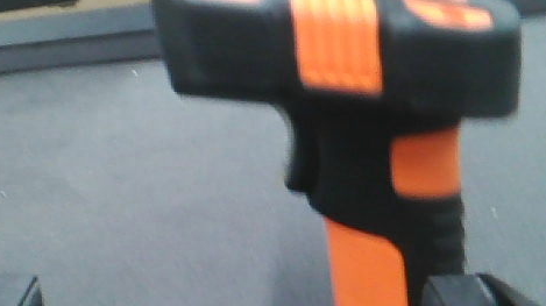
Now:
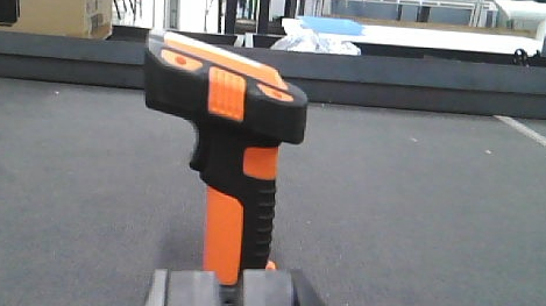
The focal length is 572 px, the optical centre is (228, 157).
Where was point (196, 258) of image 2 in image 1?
[326, 303]
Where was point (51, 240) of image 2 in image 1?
[119, 291]
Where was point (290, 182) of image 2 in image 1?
hidden
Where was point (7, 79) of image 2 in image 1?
[81, 67]
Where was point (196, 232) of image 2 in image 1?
[320, 251]
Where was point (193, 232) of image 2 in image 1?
[317, 252]
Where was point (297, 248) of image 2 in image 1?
[487, 263]
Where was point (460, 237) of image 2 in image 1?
out of view
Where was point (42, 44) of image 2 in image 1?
[110, 19]
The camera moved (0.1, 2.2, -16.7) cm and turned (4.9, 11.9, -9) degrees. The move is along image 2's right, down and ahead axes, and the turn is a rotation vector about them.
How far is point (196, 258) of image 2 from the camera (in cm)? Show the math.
Match in image 1: (326, 303)
Lens distortion: small
Without the rotation = (326, 303) rotated by (-4.9, -11.9, 9) degrees = (179, 359)
Shift in y = 359 - 258 = 101 px
Pixels from centre = 359 - 157 = 202 px
Depth = (focal length * move down - pixels from centre * move ahead) / shift = (572 * 2.2 - 202 * (-16.7)) / 101 = (1258.4 - (-3373.4)) / 101 = 4631.8 / 101 = 45.9 cm
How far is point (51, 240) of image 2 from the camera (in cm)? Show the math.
Match in image 1: (119, 291)
Lens distortion: small
Without the rotation = (119, 291) rotated by (-4.9, -11.9, 9) degrees = (-41, 325)
Shift in x = -41 - 51 = -92 px
Pixels from centre = -41 - 228 = -269 px
Depth = (focal length * move right - pixels from centre * move ahead) / shift = (572 * 0.1 - (-269) * (-16.7)) / (-92) = (57.2 - 4492.3) / (-92) = -4435.1 / (-92) = 48.2 cm
